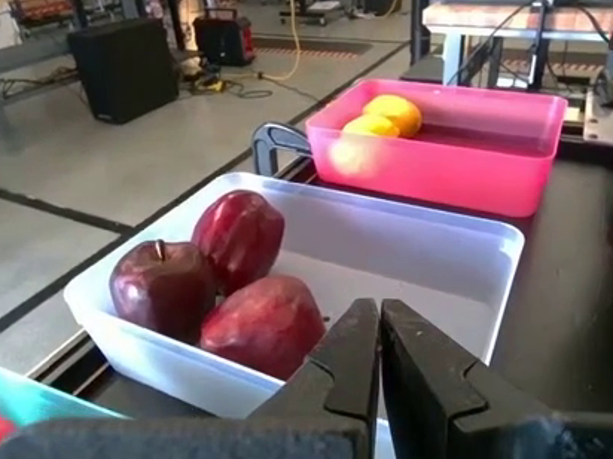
| camera range to the white basket near (454, 274) (cm) | 36 |
| depth reading for the pink basket near (484, 155) (cm) | 43 |
| range to the point at (9, 25) (cm) | 357 |
